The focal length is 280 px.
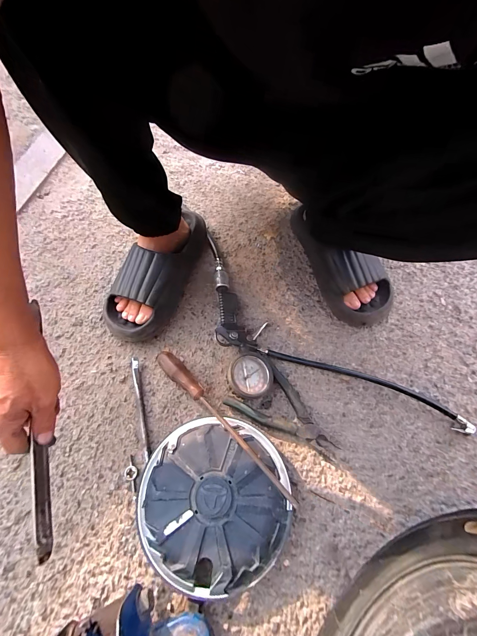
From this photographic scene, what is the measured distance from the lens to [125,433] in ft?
1.470

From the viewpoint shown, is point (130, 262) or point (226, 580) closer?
point (226, 580)

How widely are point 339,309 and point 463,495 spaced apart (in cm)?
32.2

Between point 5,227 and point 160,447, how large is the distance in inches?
12.76

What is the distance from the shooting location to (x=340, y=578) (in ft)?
1.206

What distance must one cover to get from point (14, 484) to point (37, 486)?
0.154 m

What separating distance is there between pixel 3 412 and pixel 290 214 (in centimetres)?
59.6

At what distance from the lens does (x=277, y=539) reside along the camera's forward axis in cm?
35.8

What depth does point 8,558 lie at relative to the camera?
0.375 m

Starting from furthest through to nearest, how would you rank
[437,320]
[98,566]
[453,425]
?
1. [437,320]
2. [453,425]
3. [98,566]

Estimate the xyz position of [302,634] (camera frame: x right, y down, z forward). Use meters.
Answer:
(0.079, 0.385, 0.347)

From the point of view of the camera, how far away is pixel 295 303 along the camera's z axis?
1.784 feet

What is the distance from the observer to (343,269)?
501 mm

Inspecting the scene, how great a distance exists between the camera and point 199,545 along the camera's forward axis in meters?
0.351

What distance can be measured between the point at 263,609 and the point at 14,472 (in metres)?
0.391

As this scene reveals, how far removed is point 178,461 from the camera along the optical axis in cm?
39.4

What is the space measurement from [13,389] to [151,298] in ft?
0.782

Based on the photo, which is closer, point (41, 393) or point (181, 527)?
point (41, 393)

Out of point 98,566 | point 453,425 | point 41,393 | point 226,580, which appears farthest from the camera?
point 453,425

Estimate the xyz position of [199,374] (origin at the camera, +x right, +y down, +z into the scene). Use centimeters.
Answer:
(-6.7, 9.6, 48.6)

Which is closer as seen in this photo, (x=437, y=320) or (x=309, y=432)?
(x=309, y=432)

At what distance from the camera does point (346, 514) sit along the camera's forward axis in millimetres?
399

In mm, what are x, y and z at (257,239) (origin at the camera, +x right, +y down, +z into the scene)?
(40, -169, 612)
